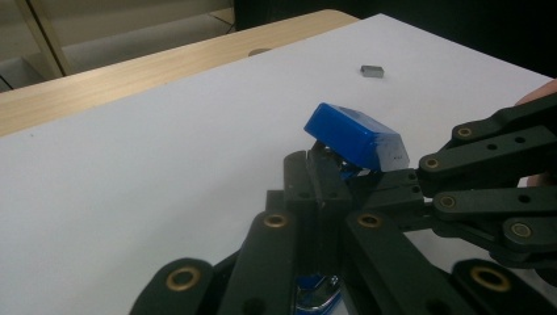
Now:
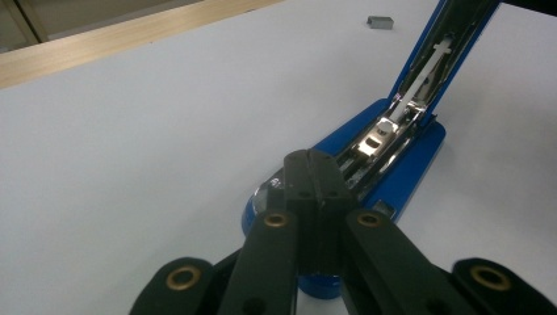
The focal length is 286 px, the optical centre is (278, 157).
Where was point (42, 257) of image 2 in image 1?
[71, 285]
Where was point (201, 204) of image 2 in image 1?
[205, 242]
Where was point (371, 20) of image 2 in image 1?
[364, 69]
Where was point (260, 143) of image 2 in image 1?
[258, 187]
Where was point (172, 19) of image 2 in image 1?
[185, 56]
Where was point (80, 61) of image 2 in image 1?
[101, 95]
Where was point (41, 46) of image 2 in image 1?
[66, 79]
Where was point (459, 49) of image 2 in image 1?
moved
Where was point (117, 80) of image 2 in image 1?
[135, 121]
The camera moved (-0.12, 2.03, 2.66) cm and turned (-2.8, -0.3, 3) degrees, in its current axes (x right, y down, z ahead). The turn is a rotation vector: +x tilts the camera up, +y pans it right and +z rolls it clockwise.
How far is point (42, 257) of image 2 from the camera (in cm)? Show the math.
In image 1: (71, 285)
Lens distortion: small
With the camera's turn undone = (71, 285) rotated by (2.8, 0.3, -3) degrees = (84, 278)
Parallax in x = 84 - 42 = 42 px
Pixels from centre = 84 - 278 = -194 px
Depth = (focal length * move right - pixels from centre * move ahead) / parallax = (286 * (-0.12) - (-194) * 2.66) / 42 = (-34.32 - (-516.04)) / 42 = 481.72 / 42 = 11.5 cm
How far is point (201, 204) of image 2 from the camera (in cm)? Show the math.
In image 1: (205, 242)
Lens distortion: small
With the camera's turn undone = (205, 242) rotated by (2.8, 0.3, -3) degrees = (212, 230)
Parallax in y = 230 - 204 = 26 px
Pixels from centre = 230 - 157 = 73 px
Depth = (focal length * move down - pixels from centre * move ahead) / parallax = (286 * 2.03 - 73 * 2.66) / 26 = (580.58 - 194.18) / 26 = 386.4 / 26 = 14.9 cm
